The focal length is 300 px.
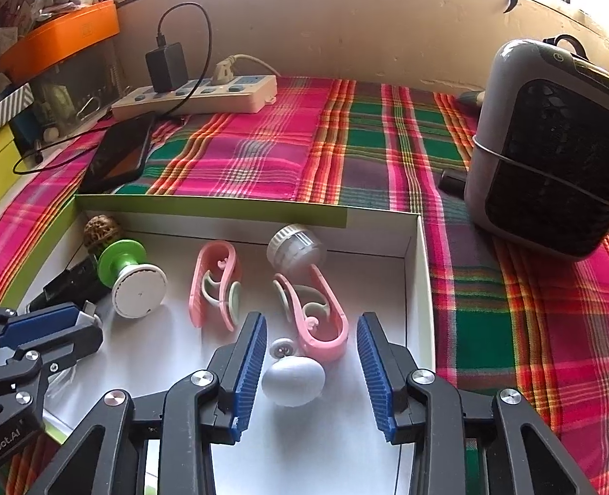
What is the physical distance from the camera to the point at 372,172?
227 mm

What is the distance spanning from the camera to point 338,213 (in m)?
0.15

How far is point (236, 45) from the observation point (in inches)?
16.01

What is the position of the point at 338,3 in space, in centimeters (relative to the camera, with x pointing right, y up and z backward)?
(4.8, 35.8, -32.8)

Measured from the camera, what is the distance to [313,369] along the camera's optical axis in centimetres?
11.2

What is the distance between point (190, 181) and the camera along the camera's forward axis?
9.13 inches

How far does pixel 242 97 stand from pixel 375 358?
1.023 ft

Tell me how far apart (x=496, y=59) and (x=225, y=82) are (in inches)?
12.59

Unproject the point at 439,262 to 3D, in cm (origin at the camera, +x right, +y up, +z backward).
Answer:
(8.1, -0.9, -16.7)

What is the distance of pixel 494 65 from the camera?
0.394ft

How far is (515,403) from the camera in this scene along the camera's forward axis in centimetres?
5.9

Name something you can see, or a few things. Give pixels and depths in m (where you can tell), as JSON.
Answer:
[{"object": "bench", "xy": [530, 333], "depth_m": 0.128}, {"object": "grey fan heater", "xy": [559, 148]}, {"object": "small clear jar", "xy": [294, 248]}]

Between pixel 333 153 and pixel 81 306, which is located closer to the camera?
pixel 81 306

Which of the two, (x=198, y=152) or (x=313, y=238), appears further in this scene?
(x=198, y=152)

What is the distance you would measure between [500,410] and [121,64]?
0.69 meters

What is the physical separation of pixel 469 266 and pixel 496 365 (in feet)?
0.21

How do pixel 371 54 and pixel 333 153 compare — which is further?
pixel 371 54

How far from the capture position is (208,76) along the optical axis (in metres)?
0.45
